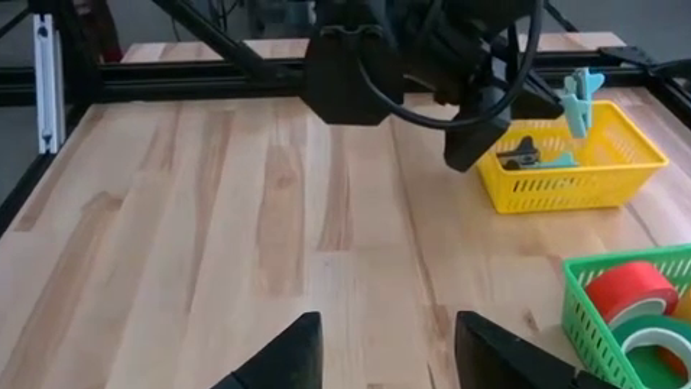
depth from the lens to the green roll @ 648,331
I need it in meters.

about 0.30 m

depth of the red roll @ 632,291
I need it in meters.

about 0.30 m

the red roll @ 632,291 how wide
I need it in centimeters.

about 5 cm

